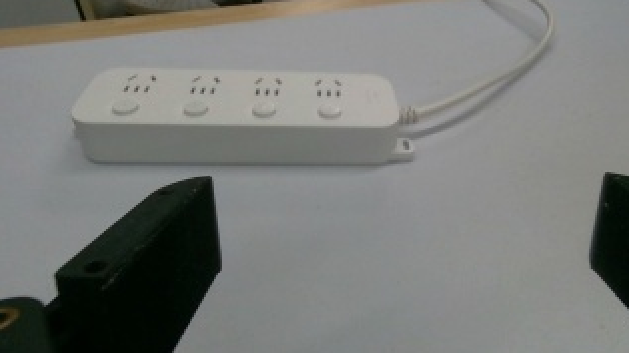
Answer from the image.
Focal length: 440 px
**If one sentence says the power strip is not left of centre and another says the power strip is not right of centre, which sentence is correct, the second or the first?**
The second

**Would turning the camera left reduce the error in centring the round button at (122, 106)?**
Yes

